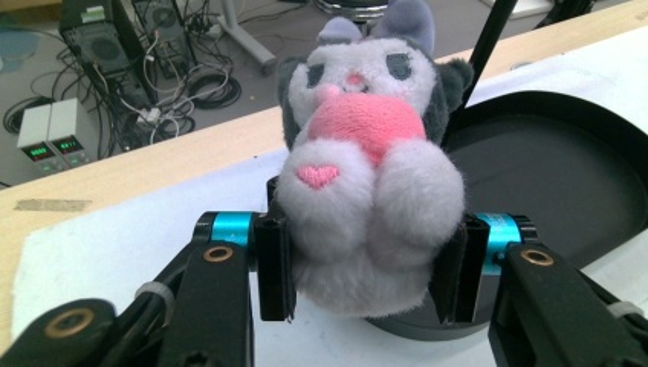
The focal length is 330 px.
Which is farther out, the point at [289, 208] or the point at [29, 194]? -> the point at [29, 194]
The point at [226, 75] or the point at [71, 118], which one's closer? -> the point at [71, 118]
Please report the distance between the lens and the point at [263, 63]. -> 1477 millimeters
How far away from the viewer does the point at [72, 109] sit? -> 1106 millimeters
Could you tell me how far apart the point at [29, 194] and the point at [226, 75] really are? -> 1269 millimeters
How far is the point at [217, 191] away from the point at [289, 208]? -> 230 millimeters
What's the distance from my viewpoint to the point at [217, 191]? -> 288 millimeters
